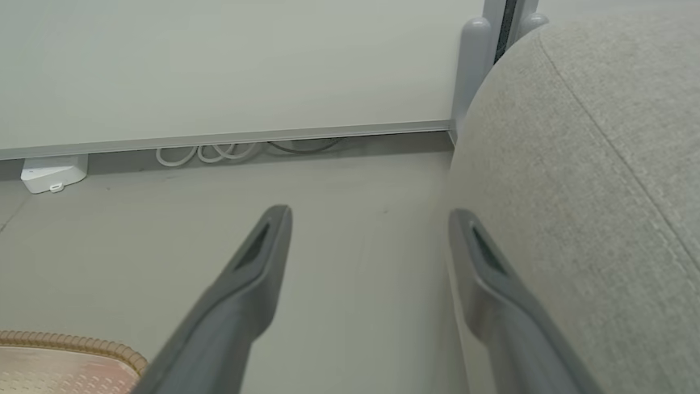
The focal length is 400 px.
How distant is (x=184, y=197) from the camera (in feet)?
2.13

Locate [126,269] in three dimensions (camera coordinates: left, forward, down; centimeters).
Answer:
(30.5, 55.2, 9.9)

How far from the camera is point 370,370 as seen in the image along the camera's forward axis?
16.93 inches

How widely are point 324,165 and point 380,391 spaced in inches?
15.21

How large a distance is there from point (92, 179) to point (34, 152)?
9.0 centimetres

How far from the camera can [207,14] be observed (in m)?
0.50

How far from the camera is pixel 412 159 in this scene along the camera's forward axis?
0.69 meters

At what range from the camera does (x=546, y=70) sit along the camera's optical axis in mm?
236

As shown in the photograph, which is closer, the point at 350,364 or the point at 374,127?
the point at 350,364

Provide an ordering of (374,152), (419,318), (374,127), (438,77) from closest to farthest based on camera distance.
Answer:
(419,318) < (438,77) < (374,127) < (374,152)

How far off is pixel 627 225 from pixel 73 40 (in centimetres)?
63.4

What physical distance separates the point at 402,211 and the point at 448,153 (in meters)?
0.17

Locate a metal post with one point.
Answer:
(478, 65)

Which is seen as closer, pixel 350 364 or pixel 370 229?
pixel 350 364

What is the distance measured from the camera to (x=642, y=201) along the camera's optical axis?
0.15 meters

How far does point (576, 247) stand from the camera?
6.50 inches

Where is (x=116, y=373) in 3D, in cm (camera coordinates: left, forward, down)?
(18.8, 32.2, 14.2)

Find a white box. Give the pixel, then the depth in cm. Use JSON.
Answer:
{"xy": [52, 174], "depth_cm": 66.7}

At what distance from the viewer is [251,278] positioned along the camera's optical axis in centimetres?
8.1
